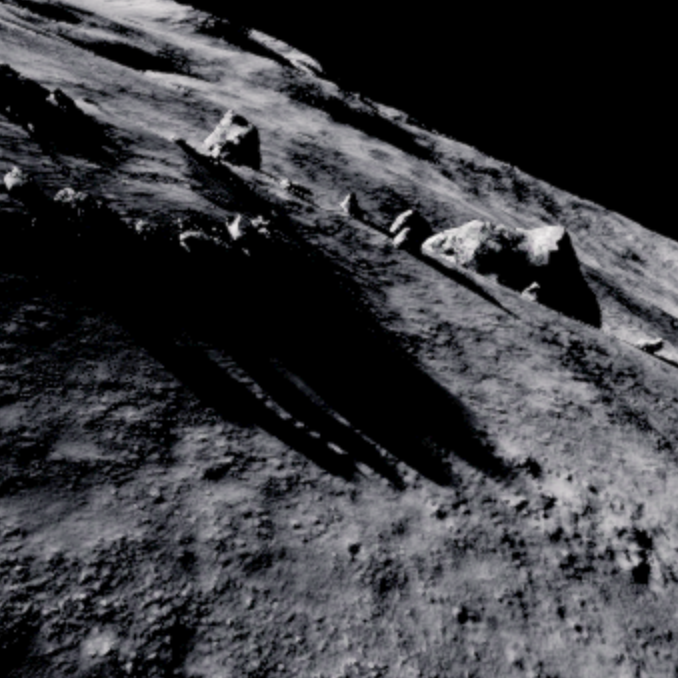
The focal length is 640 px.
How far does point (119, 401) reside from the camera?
40.4ft

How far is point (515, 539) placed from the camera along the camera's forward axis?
52.7 feet

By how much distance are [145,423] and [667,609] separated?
12.6 m

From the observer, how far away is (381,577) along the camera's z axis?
40.2ft

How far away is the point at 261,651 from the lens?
9.41m

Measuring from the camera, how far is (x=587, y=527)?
61.0 ft

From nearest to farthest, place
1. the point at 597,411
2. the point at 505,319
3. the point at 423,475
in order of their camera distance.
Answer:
the point at 423,475 < the point at 597,411 < the point at 505,319

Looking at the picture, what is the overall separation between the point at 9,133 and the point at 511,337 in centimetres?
2432

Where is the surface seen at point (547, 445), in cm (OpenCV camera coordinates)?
(645, 318, 2257)

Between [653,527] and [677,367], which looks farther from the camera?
[677,367]

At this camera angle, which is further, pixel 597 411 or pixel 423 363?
pixel 597 411

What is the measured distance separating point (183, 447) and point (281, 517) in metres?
2.21

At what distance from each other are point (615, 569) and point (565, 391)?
12.8 meters

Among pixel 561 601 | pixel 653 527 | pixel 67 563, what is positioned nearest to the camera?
pixel 67 563

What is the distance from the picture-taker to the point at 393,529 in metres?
13.8

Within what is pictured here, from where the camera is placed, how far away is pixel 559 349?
117 feet

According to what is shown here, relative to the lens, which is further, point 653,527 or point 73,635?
point 653,527

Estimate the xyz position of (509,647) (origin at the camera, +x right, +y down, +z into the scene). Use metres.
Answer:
(2.78, 5.18, 12.54)

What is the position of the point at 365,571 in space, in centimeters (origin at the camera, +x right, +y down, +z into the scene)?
(34, 397, 1216)

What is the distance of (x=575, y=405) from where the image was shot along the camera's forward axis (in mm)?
28201

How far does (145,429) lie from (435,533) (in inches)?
256

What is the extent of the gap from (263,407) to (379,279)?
15.9m

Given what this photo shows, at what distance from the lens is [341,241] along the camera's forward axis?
106 feet
